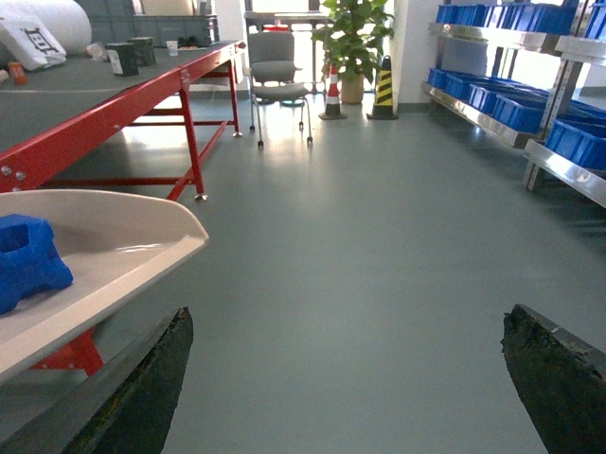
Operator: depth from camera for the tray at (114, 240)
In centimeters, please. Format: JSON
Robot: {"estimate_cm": 30.2}
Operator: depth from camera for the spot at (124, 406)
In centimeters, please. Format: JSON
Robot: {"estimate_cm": 7.0}
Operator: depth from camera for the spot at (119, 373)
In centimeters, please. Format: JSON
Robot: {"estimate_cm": 7.4}
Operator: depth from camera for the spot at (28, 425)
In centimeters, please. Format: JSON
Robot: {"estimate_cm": 6.1}
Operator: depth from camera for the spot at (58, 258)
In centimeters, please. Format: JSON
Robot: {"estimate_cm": 25.6}
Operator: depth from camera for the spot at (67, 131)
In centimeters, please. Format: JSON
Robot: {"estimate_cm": 107.5}
